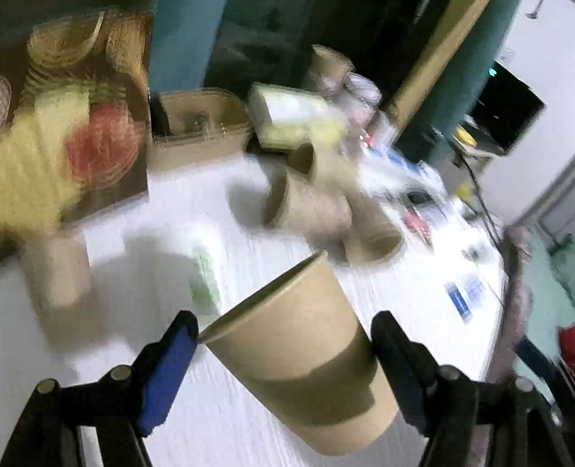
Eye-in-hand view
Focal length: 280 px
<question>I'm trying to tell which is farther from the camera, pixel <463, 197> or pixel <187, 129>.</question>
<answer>pixel <463, 197></answer>
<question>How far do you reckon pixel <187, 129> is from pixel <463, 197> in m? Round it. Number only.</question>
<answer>1.89</answer>
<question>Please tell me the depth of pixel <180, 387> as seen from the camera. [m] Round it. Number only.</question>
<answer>0.21</answer>
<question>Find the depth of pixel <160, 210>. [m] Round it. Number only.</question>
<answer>0.31</answer>
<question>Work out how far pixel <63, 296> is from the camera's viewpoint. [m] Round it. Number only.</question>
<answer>0.16</answer>
